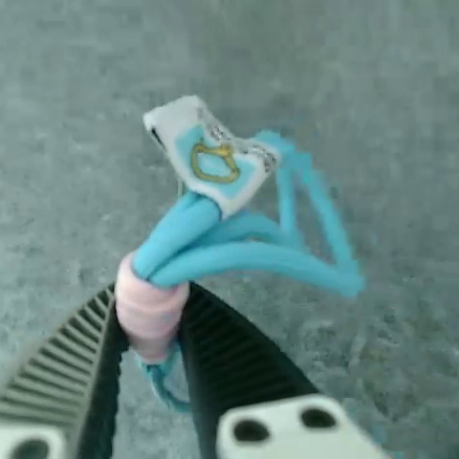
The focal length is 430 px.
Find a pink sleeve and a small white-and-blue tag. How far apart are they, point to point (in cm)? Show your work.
Pink sleeve: at (147, 310), depth ≈ 10.0 cm
Small white-and-blue tag: at (212, 158), depth ≈ 9.4 cm
Difference across the image ≈ 3.7 cm
Depth difference = 10.0 - 9.4 = 0.6 cm
Total distance = √(difference across the image² + depth difference²) = √(3.7² + 0.6²) = 3.7 cm
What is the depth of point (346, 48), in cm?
18.9
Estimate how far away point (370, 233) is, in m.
0.19
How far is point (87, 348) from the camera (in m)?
0.10
